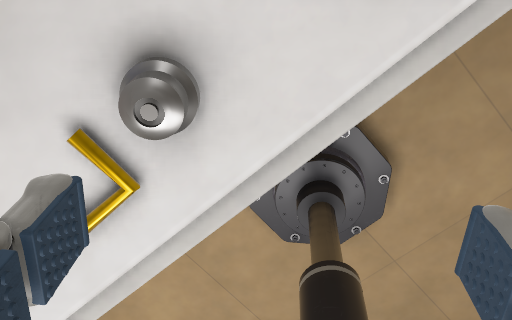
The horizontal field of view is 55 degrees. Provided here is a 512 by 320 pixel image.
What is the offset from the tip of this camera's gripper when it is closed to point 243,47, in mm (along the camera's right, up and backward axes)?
(-12, 84, -148)

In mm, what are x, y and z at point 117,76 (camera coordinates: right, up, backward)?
(-85, 51, -299)

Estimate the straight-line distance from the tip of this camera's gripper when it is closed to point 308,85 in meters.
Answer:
0.170

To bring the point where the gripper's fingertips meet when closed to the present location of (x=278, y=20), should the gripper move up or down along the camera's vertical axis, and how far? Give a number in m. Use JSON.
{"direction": "up", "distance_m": 0.097}

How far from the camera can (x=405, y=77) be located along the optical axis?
302 mm

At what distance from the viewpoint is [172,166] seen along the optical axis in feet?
1.063

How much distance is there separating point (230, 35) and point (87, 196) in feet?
0.497

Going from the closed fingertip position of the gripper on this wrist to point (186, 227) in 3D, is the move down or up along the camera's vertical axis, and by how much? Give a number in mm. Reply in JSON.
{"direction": "down", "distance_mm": 32}

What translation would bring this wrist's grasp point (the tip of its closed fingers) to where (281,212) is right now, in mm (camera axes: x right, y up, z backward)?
(59, -114, -1081)

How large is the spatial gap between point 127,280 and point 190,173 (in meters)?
0.120

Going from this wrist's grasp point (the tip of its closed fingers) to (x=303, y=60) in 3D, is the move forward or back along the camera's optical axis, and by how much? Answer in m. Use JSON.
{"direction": "forward", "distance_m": 0.149}

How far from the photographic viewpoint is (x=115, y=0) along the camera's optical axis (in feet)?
0.916

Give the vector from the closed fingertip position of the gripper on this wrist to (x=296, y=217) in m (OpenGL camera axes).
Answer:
(0.097, -0.126, -1.085)

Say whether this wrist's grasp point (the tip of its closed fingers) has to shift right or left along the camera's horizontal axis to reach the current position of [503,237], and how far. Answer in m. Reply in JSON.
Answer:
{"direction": "right", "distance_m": 0.055}

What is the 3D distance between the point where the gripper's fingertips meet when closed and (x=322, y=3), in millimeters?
174

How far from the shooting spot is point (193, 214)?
34.1 cm

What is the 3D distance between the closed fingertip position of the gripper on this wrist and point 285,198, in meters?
1.068

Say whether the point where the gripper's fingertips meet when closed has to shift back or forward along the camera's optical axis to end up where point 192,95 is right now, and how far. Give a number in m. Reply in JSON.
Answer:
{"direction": "forward", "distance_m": 0.152}

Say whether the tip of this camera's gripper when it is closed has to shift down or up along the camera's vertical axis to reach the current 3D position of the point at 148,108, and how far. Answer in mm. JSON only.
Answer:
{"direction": "up", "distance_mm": 47}

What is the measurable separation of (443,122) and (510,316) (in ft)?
3.853
